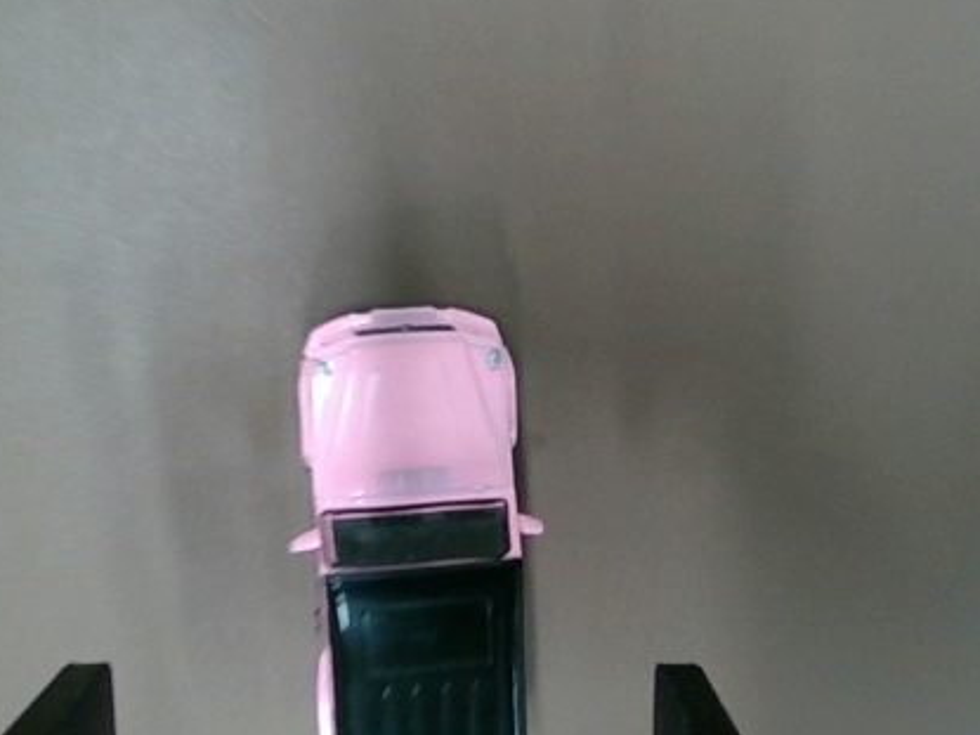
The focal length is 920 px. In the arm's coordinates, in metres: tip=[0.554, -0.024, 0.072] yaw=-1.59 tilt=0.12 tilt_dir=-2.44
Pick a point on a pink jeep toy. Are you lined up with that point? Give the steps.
Pink jeep toy: at (407, 388)
Going straight down, the gripper lands at: (383, 600)
Offset right in the picture ≈ 0.007 m
Offset up in the picture ≈ 0.041 m
Picture right, in the arm's axes = (cos(yaw), sin(yaw)) = (cos(-1.59), sin(-1.59)) = (-0.019, -1.000)
Picture up, in the arm's axes = (-sin(yaw), cos(yaw)) = (1.000, -0.019)
Move = offset right · picture right + offset up · picture up = 0.007 · (-0.019, -1.000) + 0.041 · (1.000, -0.019) = (0.041, -0.008) m
New position = tip + move = (0.554, -0.024) + (0.041, -0.008) = (0.595, -0.032) m
Length of the move = √(0.041² + (-0.008)²) = 0.042 m
Lined up (within 0.02 m)? 0.042 ≥ 0.02, so no
